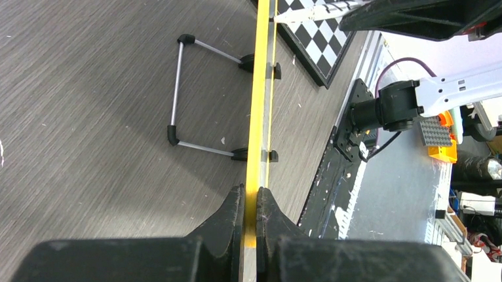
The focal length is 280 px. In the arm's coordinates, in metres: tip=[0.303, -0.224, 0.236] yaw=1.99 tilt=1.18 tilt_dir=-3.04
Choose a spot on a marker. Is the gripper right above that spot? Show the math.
Marker: pixel (303, 13)
Going straight down, the gripper lands at: (135, 205)
Gap right in the picture ≈ 0.047 m
Gap up in the picture ≈ 0.131 m
Picture right, in the arm's axes = (cos(yaw), sin(yaw)) = (cos(1.99), sin(1.99)) = (-0.407, 0.913)
Picture up, in the arm's axes = (-sin(yaw), cos(yaw)) = (-0.913, -0.407)
Move = gap right * picture right + gap up * picture up = 0.047 * (-0.407, 0.913) + 0.131 * (-0.913, -0.407) = (-0.139, -0.010) m
New position = tip + move = (0.303, -0.224) + (-0.139, -0.010) = (0.164, -0.234) m
Distance to move = sqrt((-0.139)^2 + (-0.010)^2) = 0.139 m
Lined up (within 0.02 m)? 0.139 >= 0.02, so no
